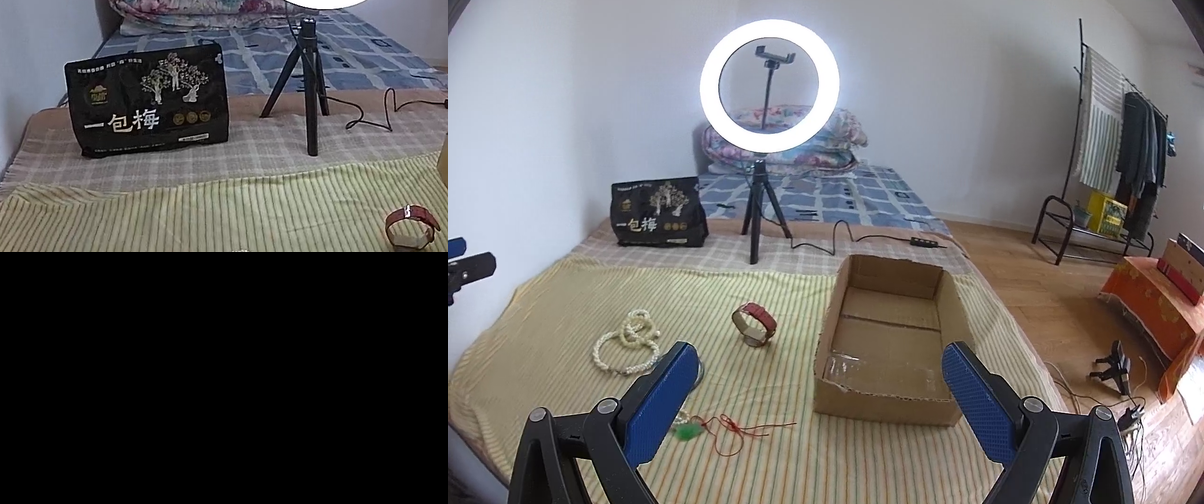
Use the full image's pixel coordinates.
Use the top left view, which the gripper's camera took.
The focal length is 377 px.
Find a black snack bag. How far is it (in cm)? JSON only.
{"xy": [149, 101], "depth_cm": 54.6}
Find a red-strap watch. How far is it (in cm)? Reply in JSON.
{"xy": [411, 230], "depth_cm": 39.4}
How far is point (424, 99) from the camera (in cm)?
68.9
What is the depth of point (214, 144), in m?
0.581
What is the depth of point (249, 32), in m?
1.191
